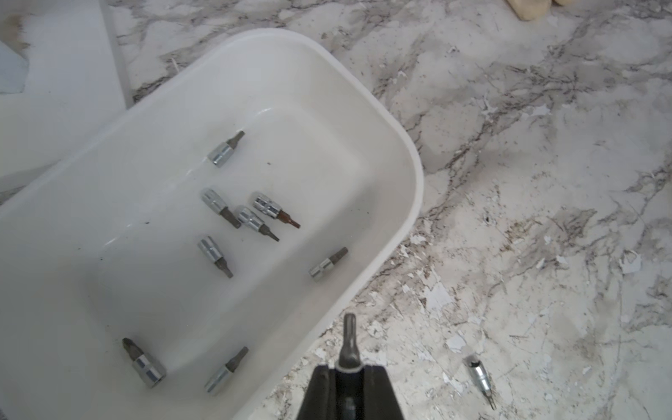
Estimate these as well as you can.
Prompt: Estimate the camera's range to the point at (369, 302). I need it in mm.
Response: Approximately 224 millimeters.

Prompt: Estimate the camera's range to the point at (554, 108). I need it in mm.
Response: Approximately 277 millimeters.

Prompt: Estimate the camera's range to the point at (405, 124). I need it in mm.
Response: Approximately 261 millimeters.

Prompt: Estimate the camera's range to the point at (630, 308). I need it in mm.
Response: Approximately 240 millimeters.

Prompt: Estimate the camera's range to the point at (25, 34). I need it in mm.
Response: Approximately 233 millimeters.

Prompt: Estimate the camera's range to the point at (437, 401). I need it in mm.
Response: Approximately 211 millimeters.

